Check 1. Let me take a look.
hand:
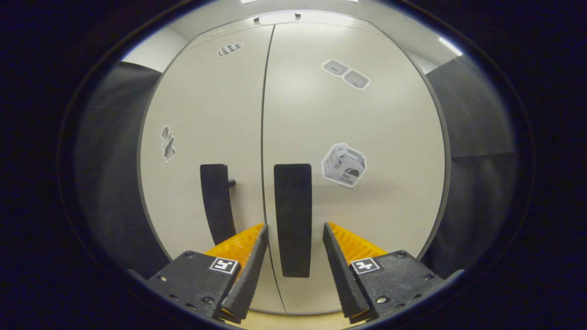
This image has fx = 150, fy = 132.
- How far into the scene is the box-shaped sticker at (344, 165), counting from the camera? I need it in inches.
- Approx. 5.7 inches
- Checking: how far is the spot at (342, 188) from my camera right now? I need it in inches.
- Approx. 5.7 inches
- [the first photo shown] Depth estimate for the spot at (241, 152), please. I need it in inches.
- Approx. 6.0 inches
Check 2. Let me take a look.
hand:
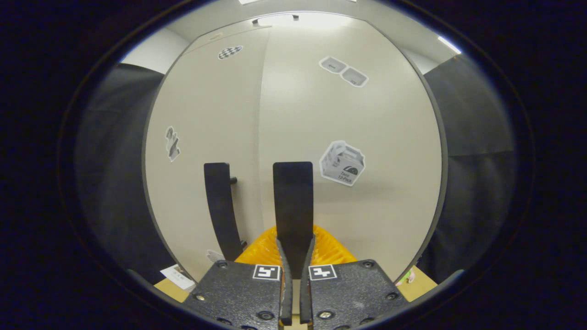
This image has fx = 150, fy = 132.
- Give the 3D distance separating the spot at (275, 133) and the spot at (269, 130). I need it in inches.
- Approx. 0.3 inches
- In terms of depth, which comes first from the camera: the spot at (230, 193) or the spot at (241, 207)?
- The spot at (230, 193)
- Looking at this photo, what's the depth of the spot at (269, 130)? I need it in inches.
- Approx. 5.9 inches
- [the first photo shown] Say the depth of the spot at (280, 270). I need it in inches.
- Approx. 6.3 inches
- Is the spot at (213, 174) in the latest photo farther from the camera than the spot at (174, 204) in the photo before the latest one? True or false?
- False
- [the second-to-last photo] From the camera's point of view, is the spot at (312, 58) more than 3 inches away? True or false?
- True
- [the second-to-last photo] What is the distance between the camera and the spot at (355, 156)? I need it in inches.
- Approx. 5.6 inches
